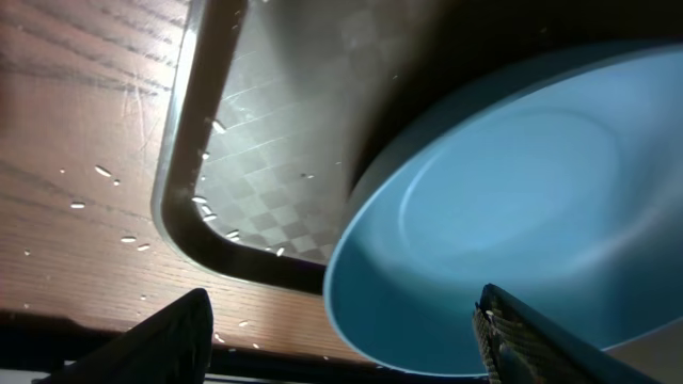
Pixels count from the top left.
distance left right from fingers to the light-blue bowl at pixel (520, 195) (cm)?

9.8 centimetres to the right, more or less.

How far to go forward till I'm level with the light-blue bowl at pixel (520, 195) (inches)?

Approx. 3.8 inches.

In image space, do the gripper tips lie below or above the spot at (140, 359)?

In the picture, the gripper tips are above the spot at (140, 359).

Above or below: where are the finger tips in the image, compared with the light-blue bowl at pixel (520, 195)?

In the image, the finger tips are below the light-blue bowl at pixel (520, 195).

